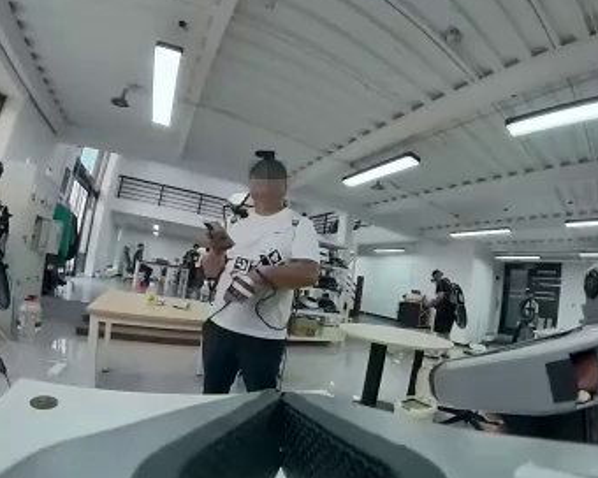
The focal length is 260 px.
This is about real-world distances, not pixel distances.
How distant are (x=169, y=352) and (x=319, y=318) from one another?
8.573ft

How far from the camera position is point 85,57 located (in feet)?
6.053

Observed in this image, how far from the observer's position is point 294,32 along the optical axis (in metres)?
1.742

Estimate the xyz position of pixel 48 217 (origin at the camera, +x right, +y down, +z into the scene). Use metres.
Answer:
(-3.042, -0.342, 2.451)

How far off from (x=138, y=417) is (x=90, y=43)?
2.943 meters

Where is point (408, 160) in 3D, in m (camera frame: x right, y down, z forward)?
(1.180, -0.847, 2.744)

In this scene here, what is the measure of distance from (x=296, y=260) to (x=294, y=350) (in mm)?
3244

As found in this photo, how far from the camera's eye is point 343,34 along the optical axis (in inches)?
67.27

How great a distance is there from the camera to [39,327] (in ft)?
6.171

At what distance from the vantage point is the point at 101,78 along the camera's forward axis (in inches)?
86.03

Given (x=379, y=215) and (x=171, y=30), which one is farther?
(x=379, y=215)

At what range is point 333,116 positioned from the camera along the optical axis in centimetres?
278.0

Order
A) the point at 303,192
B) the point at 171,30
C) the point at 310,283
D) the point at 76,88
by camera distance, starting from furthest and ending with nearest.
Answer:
1. the point at 303,192
2. the point at 76,88
3. the point at 171,30
4. the point at 310,283

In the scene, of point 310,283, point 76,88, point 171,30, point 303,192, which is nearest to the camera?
point 310,283

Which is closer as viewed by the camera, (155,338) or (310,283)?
(310,283)

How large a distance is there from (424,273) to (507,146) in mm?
3671

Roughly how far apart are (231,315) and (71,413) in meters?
0.763

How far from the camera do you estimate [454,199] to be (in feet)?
13.980

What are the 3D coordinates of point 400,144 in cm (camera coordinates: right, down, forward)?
(124.7, -116.5, 314.0)

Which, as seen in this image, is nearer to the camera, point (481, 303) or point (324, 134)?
point (324, 134)

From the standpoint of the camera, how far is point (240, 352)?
3.607 feet

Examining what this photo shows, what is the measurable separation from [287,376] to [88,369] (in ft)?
6.998

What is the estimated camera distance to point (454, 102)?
206.4 centimetres
